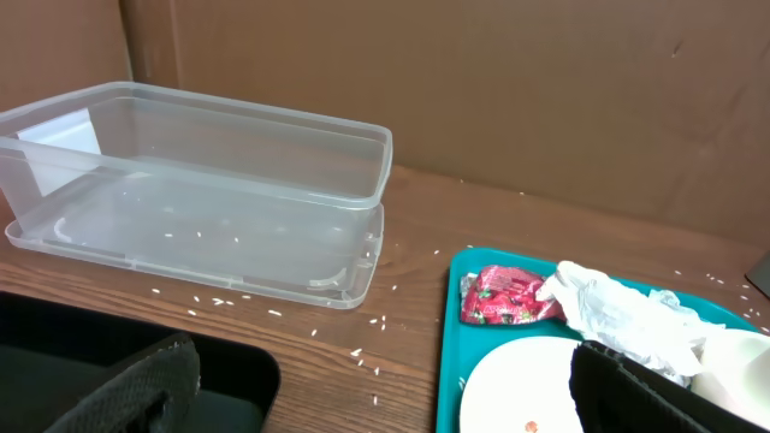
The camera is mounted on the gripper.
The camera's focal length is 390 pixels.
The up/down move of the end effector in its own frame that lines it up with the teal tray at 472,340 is 162 mm down.
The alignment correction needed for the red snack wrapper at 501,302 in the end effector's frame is 101 mm right and 146 mm down.
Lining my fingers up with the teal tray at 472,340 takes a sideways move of 72 mm right.
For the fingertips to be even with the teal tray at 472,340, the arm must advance 175 mm.
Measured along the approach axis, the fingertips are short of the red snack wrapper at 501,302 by 204 mm.
